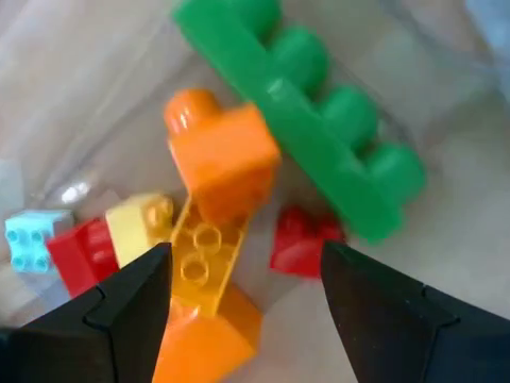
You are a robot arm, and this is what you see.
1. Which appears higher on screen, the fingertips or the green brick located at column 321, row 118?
The green brick located at column 321, row 118 is higher in the picture.
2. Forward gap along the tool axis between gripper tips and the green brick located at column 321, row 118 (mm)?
43 millimetres along the approach axis.
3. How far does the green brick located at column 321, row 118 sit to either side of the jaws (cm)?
Maybe 3.1 centimetres right.
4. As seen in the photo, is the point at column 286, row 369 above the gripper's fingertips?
No.
